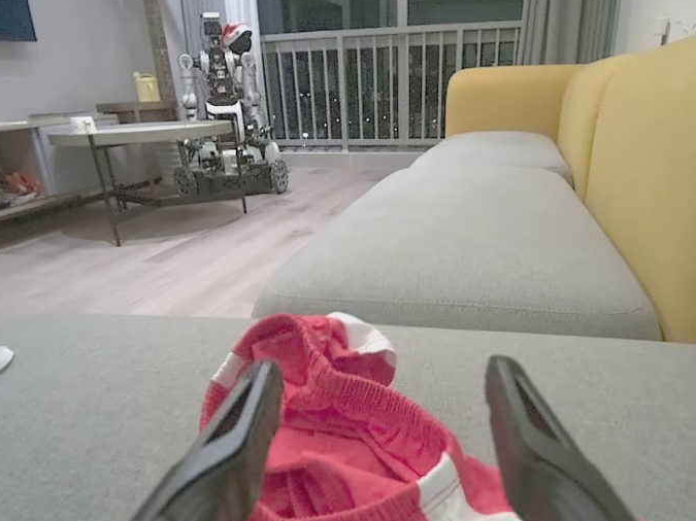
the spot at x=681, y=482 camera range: 263 millimetres
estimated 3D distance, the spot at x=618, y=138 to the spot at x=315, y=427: 1139 millimetres
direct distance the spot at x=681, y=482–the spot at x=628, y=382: 115 millimetres
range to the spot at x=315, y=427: 263 millimetres
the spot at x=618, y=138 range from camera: 1147 millimetres
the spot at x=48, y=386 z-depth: 422 millimetres
